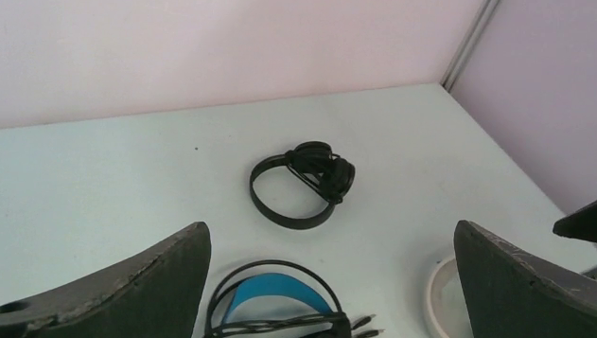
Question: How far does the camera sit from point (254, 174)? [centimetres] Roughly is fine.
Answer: Maybe 69 centimetres.

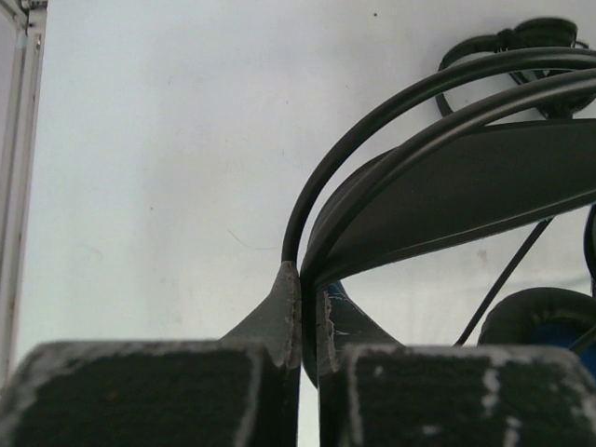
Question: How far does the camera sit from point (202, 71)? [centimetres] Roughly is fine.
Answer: Maybe 51 centimetres.

